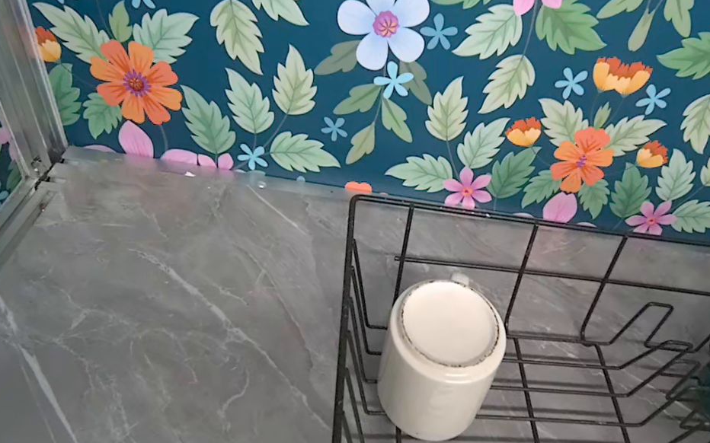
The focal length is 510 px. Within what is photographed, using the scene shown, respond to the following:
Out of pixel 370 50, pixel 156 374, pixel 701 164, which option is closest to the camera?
pixel 156 374

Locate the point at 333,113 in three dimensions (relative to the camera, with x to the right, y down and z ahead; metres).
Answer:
(-0.020, -0.109, 0.566)

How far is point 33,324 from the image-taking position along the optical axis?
1.452 ft

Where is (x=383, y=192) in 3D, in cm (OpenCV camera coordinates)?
(3.8, -3.2, 62.2)

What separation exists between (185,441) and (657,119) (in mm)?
543

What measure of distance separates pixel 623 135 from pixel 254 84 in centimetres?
41.1

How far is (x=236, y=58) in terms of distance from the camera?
0.540 meters

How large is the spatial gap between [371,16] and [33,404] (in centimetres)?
40.5

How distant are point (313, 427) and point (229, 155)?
1.062 ft

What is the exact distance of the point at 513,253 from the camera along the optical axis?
0.551 metres

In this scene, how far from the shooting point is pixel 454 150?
22.76 inches

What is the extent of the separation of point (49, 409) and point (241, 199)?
24.5cm

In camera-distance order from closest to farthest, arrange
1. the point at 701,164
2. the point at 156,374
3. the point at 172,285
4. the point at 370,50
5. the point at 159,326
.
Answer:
the point at 156,374, the point at 159,326, the point at 172,285, the point at 370,50, the point at 701,164

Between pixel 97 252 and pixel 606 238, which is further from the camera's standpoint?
pixel 606 238

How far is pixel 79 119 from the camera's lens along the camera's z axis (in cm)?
60.3

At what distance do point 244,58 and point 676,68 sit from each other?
44.8 centimetres

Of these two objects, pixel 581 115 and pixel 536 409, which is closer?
pixel 536 409

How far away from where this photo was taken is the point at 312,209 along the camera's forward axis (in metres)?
0.568

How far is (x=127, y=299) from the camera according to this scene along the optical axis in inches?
18.37

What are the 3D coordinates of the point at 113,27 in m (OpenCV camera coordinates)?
(-0.227, -0.175, 0.535)

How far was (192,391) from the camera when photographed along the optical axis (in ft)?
1.354

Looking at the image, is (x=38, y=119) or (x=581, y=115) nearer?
(x=581, y=115)

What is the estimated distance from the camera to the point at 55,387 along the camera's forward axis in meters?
0.409
